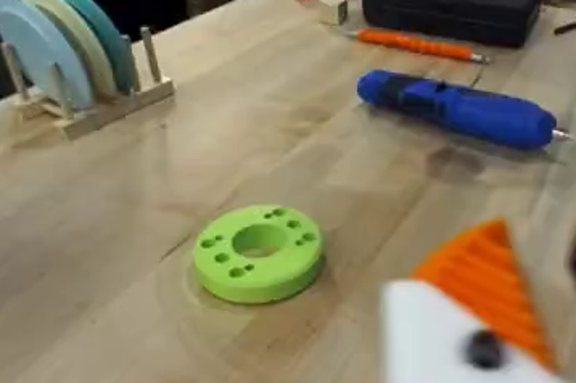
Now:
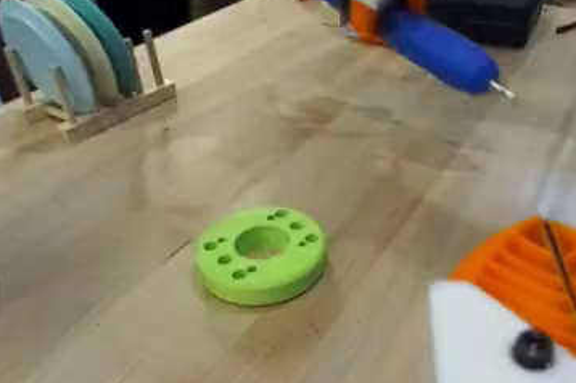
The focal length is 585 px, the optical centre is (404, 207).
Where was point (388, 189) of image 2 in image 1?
[386, 188]
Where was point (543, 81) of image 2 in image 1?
[541, 81]
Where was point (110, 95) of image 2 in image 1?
[107, 92]
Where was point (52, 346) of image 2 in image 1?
[47, 343]
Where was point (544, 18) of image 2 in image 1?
[542, 19]
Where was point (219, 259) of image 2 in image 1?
[216, 257]
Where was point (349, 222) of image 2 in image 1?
[347, 221]
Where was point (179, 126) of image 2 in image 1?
[176, 123]
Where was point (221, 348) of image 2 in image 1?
[217, 346]
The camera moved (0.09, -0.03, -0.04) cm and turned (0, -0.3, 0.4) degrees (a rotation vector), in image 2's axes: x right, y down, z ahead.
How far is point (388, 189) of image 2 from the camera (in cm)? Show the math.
Match in image 1: (386, 188)
Lens distortion: small
Without the rotation = (386, 188) rotated by (0, 0.3, -0.4) degrees = (389, 188)
Parallax in x = 389 - 388 = 1 px, too small to triangulate
Depth ≈ 50.2 cm
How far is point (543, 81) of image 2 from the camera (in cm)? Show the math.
Match in image 1: (541, 81)
Lens distortion: small
Without the rotation = (541, 81) rotated by (0, 0.3, -0.4) degrees = (543, 80)
Parallax in y = 80 - 81 = -1 px, too small to triangulate
Depth ≈ 69.7 cm
